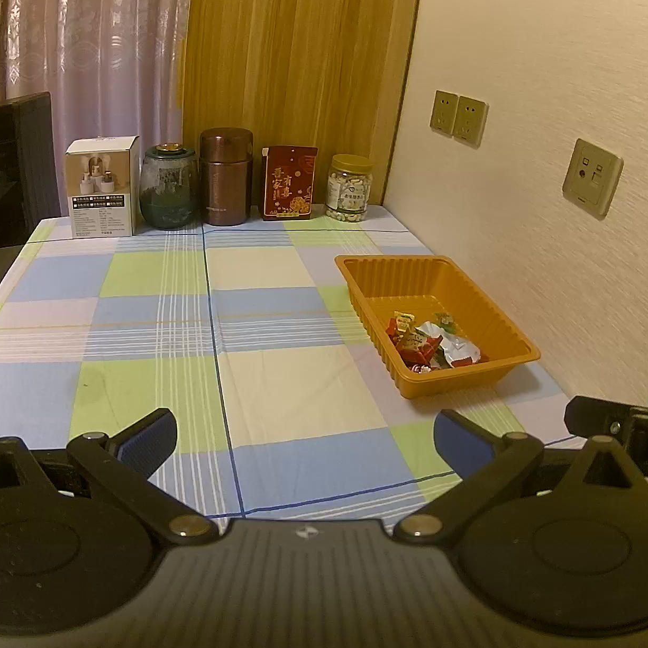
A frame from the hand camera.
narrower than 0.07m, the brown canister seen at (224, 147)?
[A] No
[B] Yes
[A]
